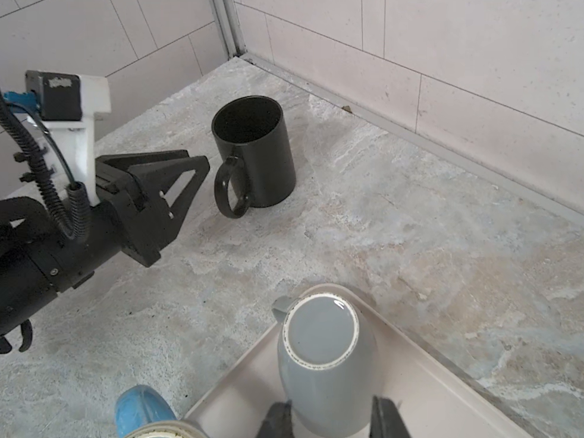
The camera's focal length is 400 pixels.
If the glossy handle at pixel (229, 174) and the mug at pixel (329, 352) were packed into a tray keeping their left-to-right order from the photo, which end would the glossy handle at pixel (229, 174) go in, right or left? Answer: Left.
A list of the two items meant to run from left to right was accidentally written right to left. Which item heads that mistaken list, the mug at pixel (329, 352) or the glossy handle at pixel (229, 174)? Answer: The mug.
